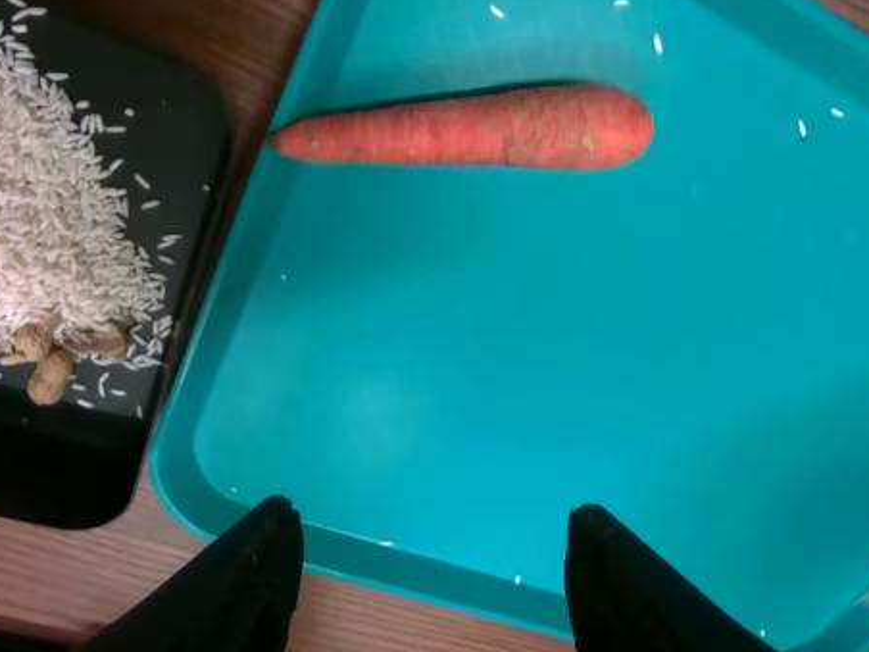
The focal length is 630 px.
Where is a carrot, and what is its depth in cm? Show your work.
Pixel: (564, 125)
Endpoints: (285, 127), (652, 127)
Size in pixels = 652 − 285 = 367 px
Real size ≈ 12.3 cm
Depth = focal length × real size ÷ size in pixels = 630 × 12.3 ÷ 367 = 21.1 cm
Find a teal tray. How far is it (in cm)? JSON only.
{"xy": [710, 341], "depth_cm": 27.9}
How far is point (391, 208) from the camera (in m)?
0.24
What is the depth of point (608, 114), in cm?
20.5
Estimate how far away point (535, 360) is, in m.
0.27
